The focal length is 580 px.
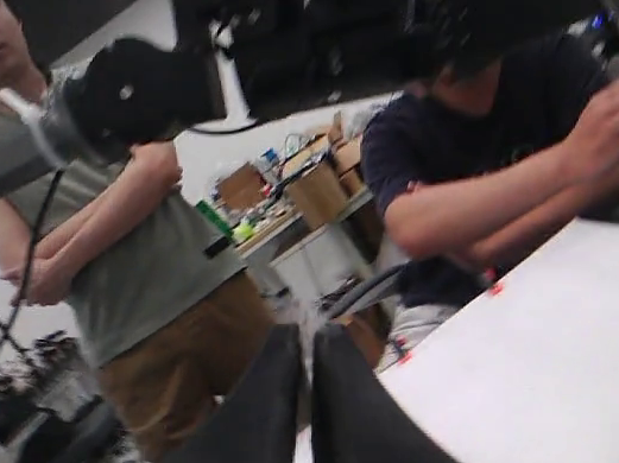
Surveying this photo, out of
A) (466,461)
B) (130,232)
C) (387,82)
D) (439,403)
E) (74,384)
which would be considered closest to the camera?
(387,82)

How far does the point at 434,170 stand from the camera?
896 millimetres

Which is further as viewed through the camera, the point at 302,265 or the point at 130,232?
the point at 302,265

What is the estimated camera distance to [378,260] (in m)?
2.167

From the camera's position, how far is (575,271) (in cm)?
58.9

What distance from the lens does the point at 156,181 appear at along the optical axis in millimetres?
893

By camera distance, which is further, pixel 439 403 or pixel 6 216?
pixel 6 216

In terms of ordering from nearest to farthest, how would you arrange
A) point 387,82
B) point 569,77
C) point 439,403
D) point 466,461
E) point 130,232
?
1. point 387,82
2. point 466,461
3. point 439,403
4. point 569,77
5. point 130,232

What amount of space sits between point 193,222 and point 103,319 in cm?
21.0

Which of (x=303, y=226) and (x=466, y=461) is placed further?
(x=303, y=226)

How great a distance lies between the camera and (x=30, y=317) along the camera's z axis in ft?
10.088

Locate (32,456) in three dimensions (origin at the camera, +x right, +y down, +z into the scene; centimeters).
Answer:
(-96.9, 78.7, 206.4)

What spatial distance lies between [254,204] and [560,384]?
2524 millimetres

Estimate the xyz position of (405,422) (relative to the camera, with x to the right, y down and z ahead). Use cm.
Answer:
(1.4, 2.8, 8.6)

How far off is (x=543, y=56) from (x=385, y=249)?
1390mm

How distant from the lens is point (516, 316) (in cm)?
59.0

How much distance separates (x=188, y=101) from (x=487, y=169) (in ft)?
2.197

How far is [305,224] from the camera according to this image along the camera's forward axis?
238.5cm

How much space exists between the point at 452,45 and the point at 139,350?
77.9 centimetres

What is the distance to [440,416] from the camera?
20.83 inches

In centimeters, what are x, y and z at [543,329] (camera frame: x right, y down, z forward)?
(21.3, 8.9, 54.1)

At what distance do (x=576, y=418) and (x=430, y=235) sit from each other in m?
0.337

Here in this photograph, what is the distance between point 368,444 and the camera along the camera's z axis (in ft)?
0.258
